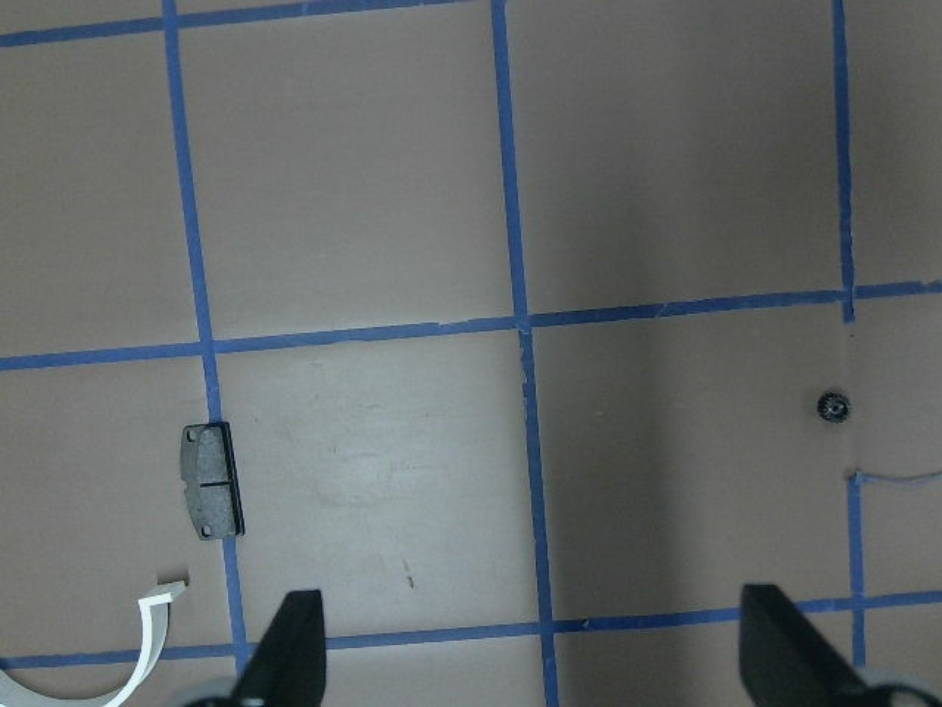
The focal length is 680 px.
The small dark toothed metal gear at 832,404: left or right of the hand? Right
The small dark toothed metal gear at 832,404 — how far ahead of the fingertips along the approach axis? 353 millimeters
